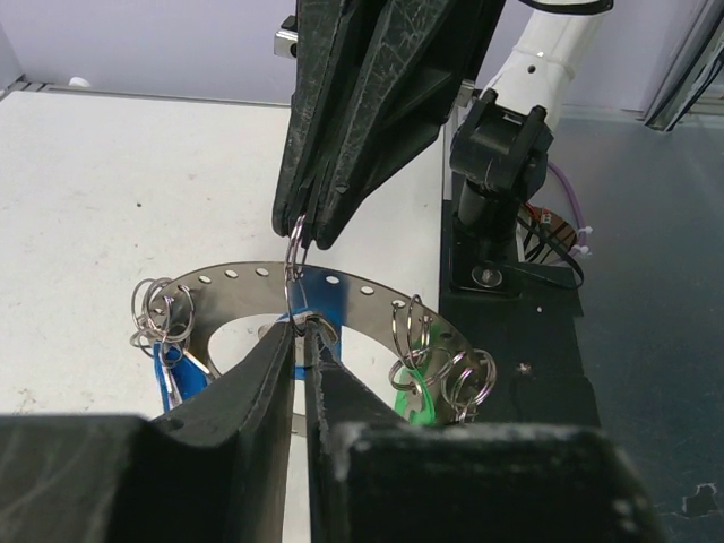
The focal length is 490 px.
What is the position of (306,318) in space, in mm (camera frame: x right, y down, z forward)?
(-18, 15, 152)

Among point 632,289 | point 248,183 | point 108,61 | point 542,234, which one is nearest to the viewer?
point 632,289

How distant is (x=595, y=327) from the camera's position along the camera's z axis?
0.485 m

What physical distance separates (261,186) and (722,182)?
22.55 inches

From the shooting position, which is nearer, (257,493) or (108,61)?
(257,493)

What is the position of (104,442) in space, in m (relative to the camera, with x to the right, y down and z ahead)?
(-0.017, 0.011, 0.031)

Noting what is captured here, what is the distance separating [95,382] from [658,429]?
18.94 inches

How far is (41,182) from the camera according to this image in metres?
0.600

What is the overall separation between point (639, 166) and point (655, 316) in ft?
0.834

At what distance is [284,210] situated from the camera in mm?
142

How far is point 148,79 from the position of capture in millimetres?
804

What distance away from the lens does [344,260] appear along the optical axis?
52.9 cm

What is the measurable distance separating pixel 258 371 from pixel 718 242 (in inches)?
24.78

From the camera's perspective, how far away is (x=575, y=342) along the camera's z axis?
46.9cm

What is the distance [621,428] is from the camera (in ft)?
1.366

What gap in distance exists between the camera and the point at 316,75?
5.45 inches

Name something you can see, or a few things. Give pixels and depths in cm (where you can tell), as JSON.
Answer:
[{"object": "blue tag", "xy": [334, 336]}, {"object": "green tag", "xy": [419, 390], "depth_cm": 17.3}]

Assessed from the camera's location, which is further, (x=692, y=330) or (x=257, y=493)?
(x=692, y=330)
